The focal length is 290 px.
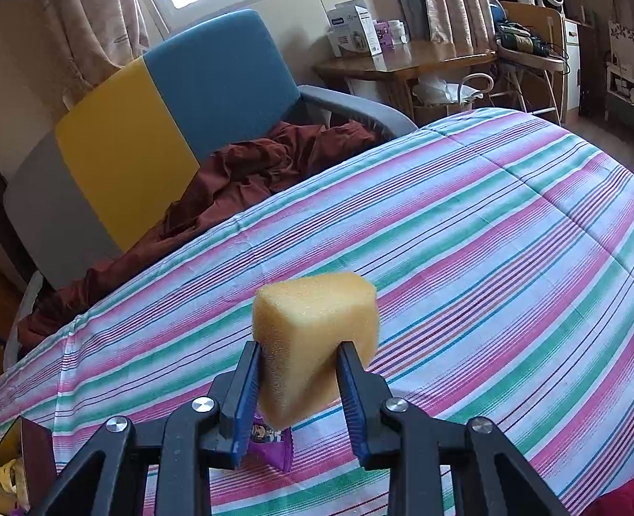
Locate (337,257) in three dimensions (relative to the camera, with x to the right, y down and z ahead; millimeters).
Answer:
(21, -1, 294)

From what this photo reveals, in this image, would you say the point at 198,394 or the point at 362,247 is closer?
the point at 198,394

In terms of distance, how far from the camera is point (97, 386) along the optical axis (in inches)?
10.08

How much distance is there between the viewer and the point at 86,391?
252 millimetres

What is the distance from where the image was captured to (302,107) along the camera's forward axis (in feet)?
2.711

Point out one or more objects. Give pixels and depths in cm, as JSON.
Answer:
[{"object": "striped bedspread", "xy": [494, 235], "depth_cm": 25.2}, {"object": "yellow sponge wedge", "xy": [315, 315], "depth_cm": 11.1}, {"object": "purple packet", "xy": [274, 443], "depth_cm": 16.1}]

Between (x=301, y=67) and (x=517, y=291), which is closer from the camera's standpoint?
(x=517, y=291)

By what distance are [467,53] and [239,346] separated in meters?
1.107

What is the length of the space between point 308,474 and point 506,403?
5.78 inches

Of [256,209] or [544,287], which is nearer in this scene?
[544,287]

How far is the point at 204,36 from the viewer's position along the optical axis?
25.14 inches

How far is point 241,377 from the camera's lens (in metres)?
0.087

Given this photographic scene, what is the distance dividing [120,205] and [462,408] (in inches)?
38.21

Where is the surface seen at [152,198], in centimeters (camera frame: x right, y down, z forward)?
(-50.8, -19.2, 78.9)

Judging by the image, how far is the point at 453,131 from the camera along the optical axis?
402 millimetres

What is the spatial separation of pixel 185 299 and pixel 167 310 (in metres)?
0.027

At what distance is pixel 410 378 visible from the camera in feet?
0.630

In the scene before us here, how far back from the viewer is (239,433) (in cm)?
6.6
